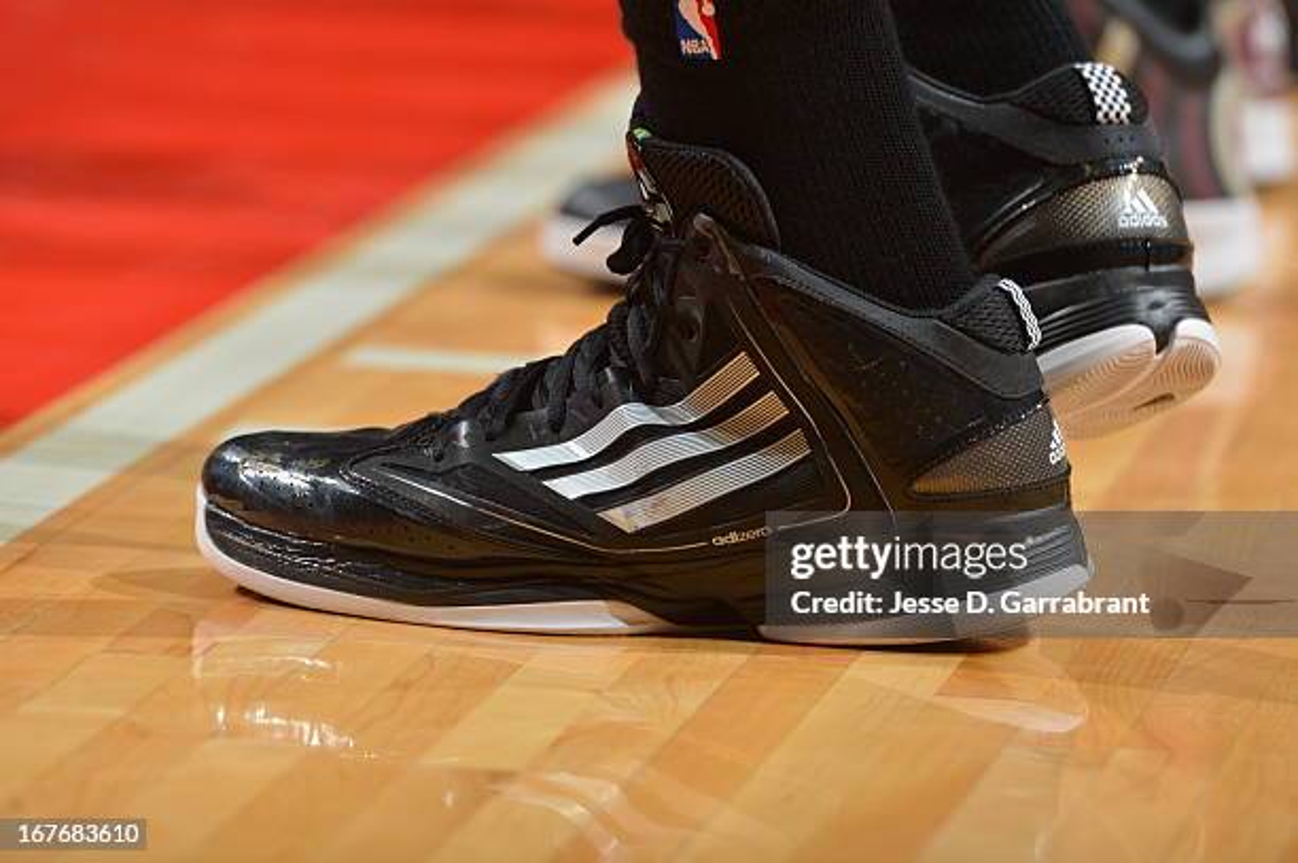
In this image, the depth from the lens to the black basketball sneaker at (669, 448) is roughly 1.4 m.
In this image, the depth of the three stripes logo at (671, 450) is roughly 1.4 m.
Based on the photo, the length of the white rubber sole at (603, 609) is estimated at 0.3 m.
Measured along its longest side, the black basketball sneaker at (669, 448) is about 0.3 m.
